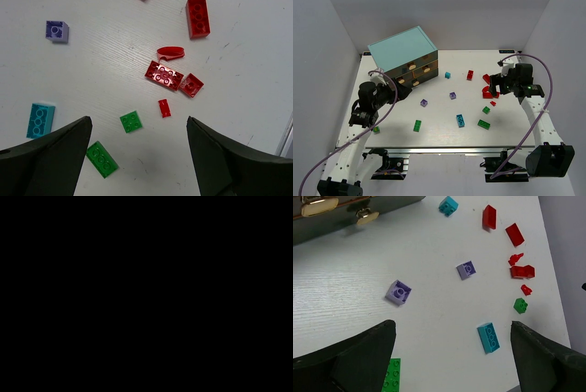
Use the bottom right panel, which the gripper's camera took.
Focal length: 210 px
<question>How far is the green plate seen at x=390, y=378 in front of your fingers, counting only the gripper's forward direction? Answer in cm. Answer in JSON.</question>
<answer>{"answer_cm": 3.7}</answer>
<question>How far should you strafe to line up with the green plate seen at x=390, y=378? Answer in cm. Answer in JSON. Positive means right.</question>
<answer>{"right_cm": -10.9}</answer>
